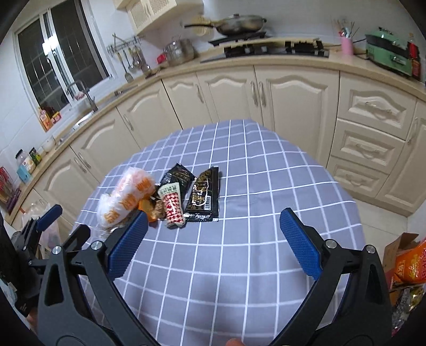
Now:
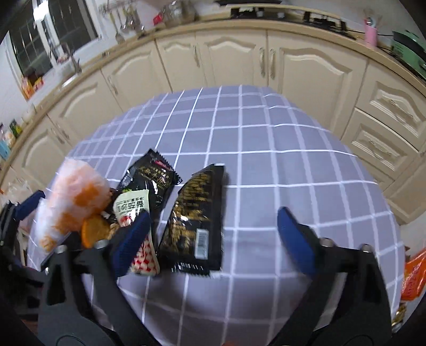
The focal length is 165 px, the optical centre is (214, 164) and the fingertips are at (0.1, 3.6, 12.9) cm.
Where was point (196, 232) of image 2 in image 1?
[205, 197]
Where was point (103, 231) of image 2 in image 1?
[150, 207]
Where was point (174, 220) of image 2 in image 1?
[193, 193]
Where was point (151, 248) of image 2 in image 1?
[181, 210]
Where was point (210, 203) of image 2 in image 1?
[211, 183]
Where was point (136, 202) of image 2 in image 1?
[172, 188]
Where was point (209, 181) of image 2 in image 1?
[210, 173]
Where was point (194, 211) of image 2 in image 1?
[203, 187]
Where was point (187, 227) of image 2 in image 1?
[200, 195]
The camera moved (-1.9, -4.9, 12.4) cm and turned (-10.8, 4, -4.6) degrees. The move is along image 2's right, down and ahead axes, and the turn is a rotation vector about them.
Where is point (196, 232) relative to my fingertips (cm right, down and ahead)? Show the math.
In image 1: (205, 197)
Lens distortion: small
Corrected for the turn = (205, 197) rotated by (10.8, -4, 4.6) degrees = (192, 164)
Disparity in y = 164 - 232 = -68 px
Pixels from centre = 164 - 164 = 0 px
Depth = (focal length · move down - pixels from centre · move ahead) / disparity = (165 · (-4.9) - 0 · 12.4) / (-68) = (-808.5 - 0) / (-68) = -808.5 / (-68) = 11.9 cm
Right of the camera ≈ -1.4 cm
Down from the camera ≈ 5.2 cm
Offset = (right, down, depth) - fingertips = (-1.4, 5.2, 11.9) - (0.1, 3.6, 12.9) = (-1.5, 1.6, -1.0) cm
If I closed now, would that point be between the fingertips? maybe
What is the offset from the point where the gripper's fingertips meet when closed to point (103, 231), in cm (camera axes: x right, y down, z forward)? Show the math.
In image 1: (150, 207)
Lens distortion: too large to triangulate
Depth by eye ≈ 11.5 cm
Right of the camera ≈ -10.1 cm
Down from the camera ≈ 6.1 cm
Offset = (right, down, depth) - fingertips = (-10.1, 6.1, 11.5) - (0.1, 3.6, 12.9) = (-10.2, 2.5, -1.4) cm
If I closed now, would that point be between the fingertips? no
